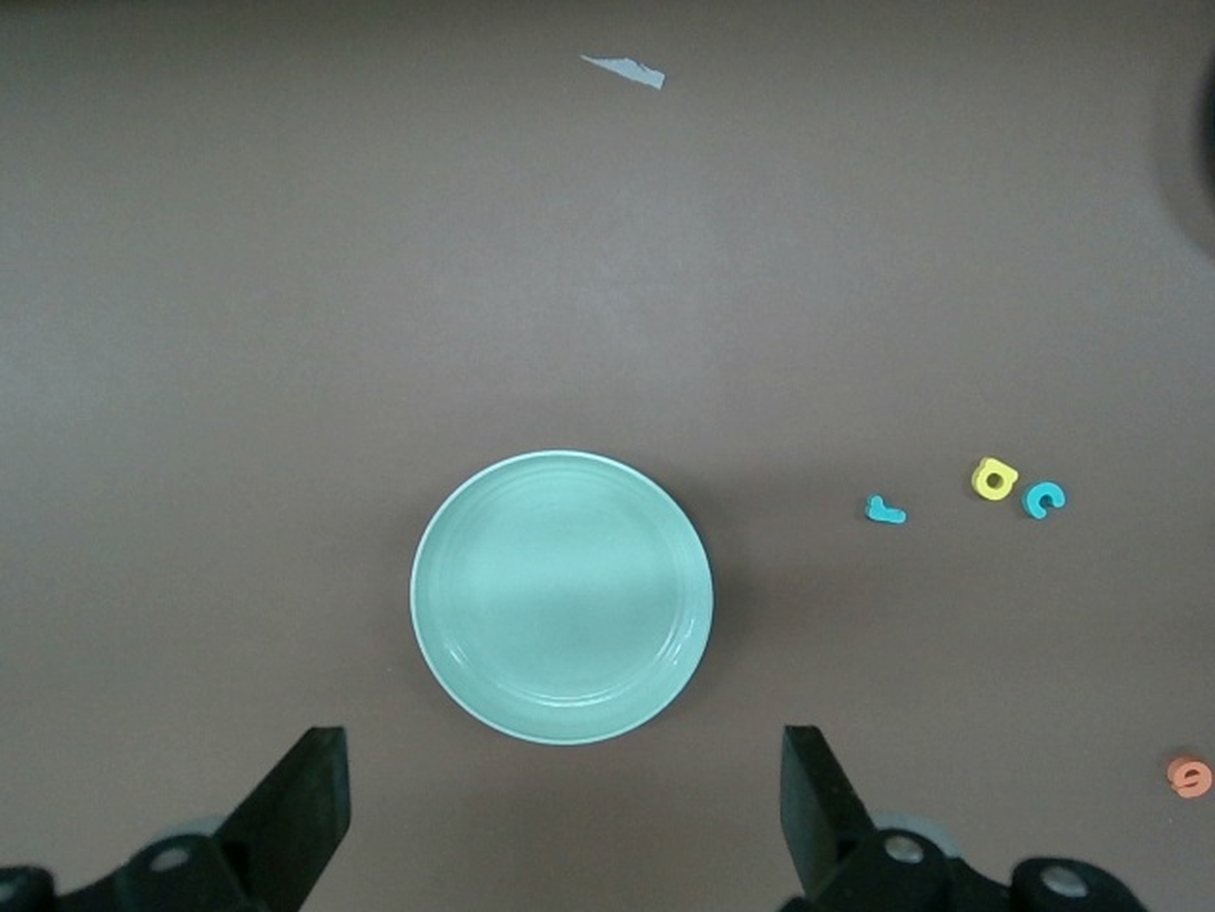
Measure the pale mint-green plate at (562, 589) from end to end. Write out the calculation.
Actual size ≈ 19.5 cm
Opposite edges: (412, 597), (710, 597)
Size in the image = 710 - 412 = 298 px
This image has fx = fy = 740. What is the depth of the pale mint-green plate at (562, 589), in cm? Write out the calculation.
Depth = focal length * actual size / size in the image = 740 * 19.5 / 298 = 48.4 cm
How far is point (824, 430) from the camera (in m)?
0.486
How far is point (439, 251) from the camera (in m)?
0.477
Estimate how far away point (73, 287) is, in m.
0.483
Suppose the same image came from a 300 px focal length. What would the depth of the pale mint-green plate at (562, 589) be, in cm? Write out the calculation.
Depth = focal length * actual size / size in the image = 300 * 19.5 / 298 = 19.6 cm
